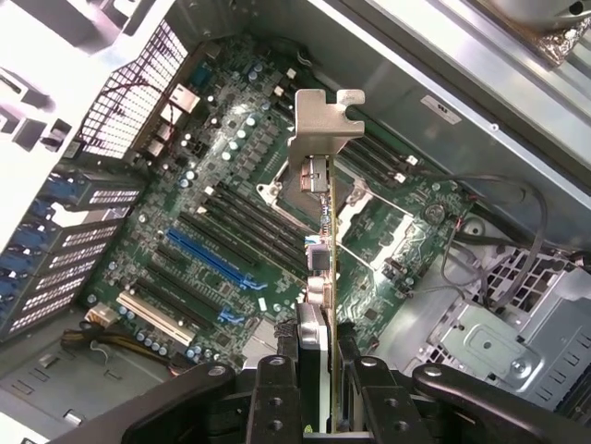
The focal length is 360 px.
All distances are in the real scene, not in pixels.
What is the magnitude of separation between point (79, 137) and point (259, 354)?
261 millimetres

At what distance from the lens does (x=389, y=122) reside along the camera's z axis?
347 millimetres

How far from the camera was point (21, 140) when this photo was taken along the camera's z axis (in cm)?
33.7

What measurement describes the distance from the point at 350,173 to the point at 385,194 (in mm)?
42

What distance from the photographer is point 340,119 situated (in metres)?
0.135

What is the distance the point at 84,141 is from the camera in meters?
0.237

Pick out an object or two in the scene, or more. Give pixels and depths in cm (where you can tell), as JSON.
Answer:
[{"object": "motherboard", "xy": [231, 213], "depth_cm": 36.4}, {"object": "gpu", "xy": [320, 240]}]

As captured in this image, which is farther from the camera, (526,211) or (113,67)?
(526,211)

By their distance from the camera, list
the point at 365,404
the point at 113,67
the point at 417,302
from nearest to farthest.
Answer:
the point at 365,404 < the point at 113,67 < the point at 417,302

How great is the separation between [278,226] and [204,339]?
14.2 centimetres

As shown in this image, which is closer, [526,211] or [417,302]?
[526,211]

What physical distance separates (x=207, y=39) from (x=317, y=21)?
10.7 centimetres

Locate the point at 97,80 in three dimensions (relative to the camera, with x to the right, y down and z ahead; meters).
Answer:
(-0.115, -0.085, 0.210)

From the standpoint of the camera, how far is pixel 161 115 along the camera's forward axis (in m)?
0.329

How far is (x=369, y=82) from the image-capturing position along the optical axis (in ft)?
0.947

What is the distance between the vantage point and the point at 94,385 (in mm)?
301

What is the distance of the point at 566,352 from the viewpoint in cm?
30.8

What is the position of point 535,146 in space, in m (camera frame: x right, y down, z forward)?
(0.149, -0.049, 0.222)
